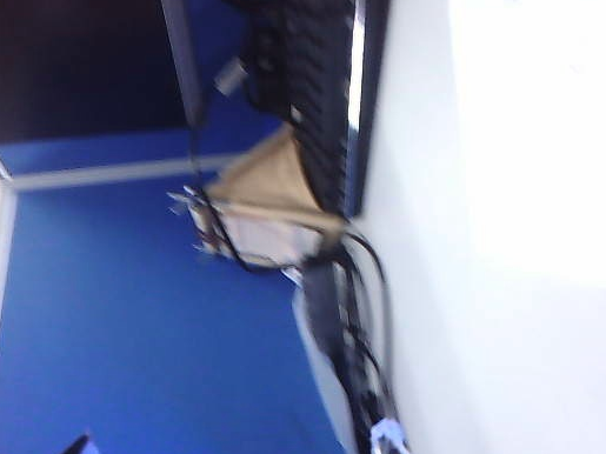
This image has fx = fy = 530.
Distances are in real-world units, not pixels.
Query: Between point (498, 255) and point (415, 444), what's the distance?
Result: Around 22.7 cm
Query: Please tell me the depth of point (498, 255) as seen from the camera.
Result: Around 23.9 cm
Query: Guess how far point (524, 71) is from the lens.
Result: Around 20.1 cm
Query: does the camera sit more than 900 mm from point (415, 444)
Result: No
